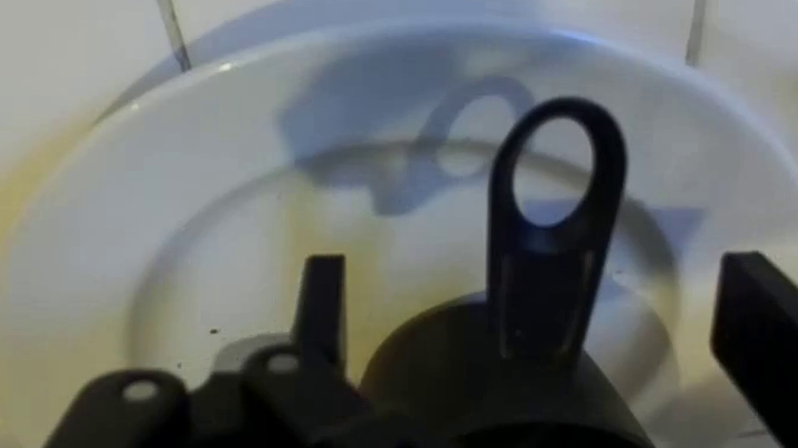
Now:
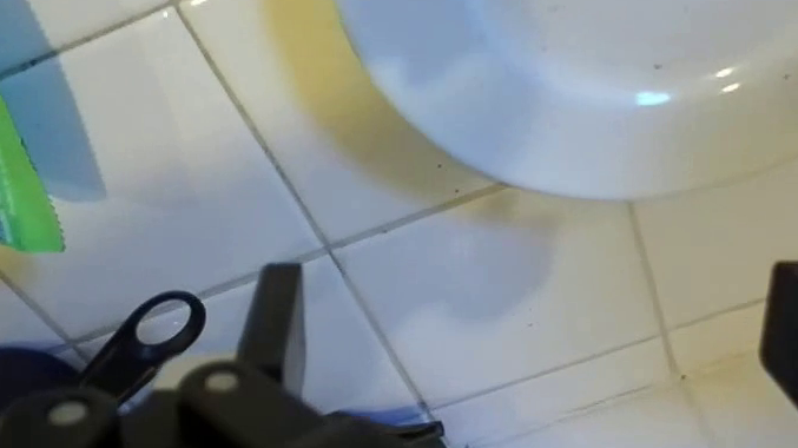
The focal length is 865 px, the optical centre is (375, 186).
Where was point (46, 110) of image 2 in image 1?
out of view
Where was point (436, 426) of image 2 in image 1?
out of view
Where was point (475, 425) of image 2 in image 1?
out of view
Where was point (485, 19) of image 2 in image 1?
hidden
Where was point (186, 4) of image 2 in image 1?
out of view
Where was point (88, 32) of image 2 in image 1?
out of view
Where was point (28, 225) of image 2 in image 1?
out of view
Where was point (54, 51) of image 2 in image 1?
out of view
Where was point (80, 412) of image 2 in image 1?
on the gripper
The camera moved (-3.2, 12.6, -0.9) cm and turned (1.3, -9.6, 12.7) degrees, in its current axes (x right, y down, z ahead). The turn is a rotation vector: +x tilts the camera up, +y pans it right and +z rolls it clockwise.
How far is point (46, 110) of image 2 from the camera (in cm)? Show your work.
Same point in image 1: out of view, so can't triangulate
Estimated depth ~ 27.7 cm
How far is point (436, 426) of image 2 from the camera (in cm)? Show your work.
Same point in image 1: out of view, so can't triangulate
Estimated depth ~ 36.1 cm
